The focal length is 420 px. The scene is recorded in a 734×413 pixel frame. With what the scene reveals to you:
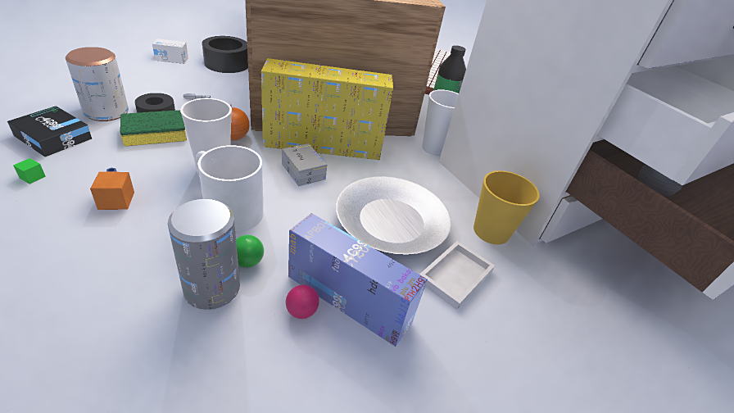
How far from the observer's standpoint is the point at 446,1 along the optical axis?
1.773 meters

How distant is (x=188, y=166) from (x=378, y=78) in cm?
35.3

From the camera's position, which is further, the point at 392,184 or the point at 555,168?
the point at 392,184

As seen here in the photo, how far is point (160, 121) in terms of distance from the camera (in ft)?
2.430

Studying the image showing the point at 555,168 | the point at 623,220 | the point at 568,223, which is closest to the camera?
the point at 623,220

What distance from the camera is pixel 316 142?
76.7 cm

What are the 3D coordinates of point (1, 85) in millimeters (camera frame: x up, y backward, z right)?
(232, -811, -702)

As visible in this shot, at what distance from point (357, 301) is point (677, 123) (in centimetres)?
41.1

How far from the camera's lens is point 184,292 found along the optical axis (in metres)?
0.491

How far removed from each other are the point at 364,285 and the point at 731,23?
55.0 cm

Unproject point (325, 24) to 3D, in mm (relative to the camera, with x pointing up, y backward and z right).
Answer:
(303, -703, -69)

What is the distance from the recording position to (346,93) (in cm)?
70.6

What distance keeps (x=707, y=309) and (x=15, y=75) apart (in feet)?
4.226

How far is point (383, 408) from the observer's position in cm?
44.1

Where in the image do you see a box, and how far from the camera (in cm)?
(324, 108), 72.4 cm

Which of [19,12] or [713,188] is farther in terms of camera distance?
[19,12]

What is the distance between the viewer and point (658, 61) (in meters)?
0.483

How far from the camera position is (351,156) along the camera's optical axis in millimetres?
789
